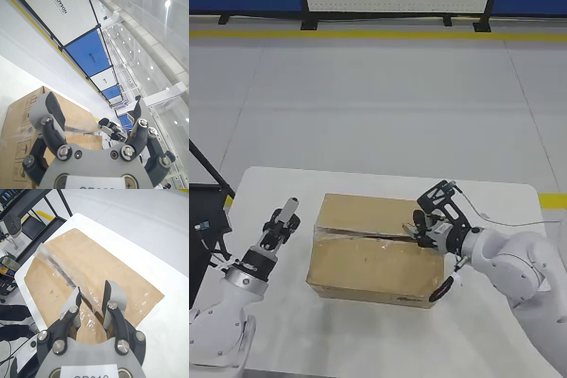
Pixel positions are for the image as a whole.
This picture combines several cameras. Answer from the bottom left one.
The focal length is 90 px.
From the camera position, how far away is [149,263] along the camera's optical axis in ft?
1.124

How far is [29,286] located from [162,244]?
1315 mm

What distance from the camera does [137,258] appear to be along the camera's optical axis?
36.6cm

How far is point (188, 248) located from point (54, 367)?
1444 millimetres

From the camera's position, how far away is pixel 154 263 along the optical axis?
1.100 feet

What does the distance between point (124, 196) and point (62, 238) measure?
1787mm

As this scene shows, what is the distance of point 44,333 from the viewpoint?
0.231 ft

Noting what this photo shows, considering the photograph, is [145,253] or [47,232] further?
[47,232]

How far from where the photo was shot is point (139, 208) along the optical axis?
1.189 m

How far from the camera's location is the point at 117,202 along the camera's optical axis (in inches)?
52.24

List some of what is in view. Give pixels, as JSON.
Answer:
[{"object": "lid", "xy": [97, 260]}]

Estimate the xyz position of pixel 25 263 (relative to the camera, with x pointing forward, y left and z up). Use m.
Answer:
(0.541, 0.439, 0.124)

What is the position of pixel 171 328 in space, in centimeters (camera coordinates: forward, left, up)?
(25.7, -24.5, -14.7)

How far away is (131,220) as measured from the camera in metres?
1.172

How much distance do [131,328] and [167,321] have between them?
29.1 cm

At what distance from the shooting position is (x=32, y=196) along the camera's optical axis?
520 mm

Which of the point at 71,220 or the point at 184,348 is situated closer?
the point at 184,348
